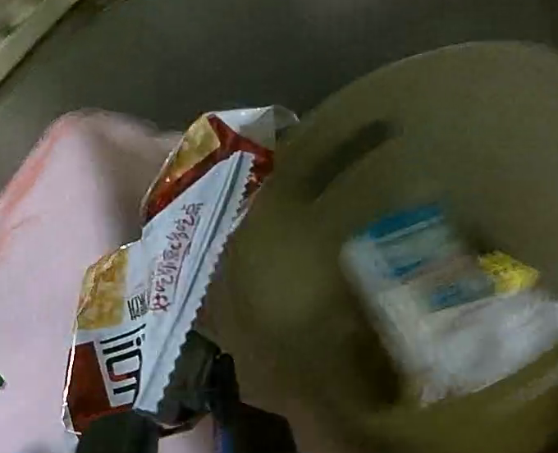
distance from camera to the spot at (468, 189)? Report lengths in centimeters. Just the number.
31
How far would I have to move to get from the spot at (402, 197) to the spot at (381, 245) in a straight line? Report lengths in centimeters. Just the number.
4
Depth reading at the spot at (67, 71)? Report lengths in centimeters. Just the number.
80
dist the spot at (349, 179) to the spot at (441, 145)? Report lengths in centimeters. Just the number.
6
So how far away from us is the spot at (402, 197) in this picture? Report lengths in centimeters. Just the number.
33
